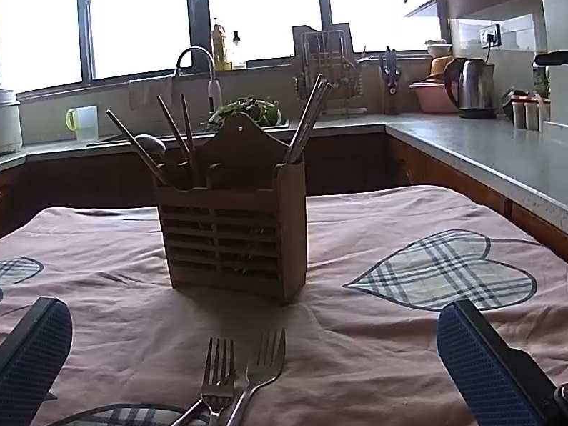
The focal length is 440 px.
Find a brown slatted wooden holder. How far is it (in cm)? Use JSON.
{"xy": [236, 232], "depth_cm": 42.9}
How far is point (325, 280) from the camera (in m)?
0.462
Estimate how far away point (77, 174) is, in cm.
162.9
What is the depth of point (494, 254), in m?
0.440
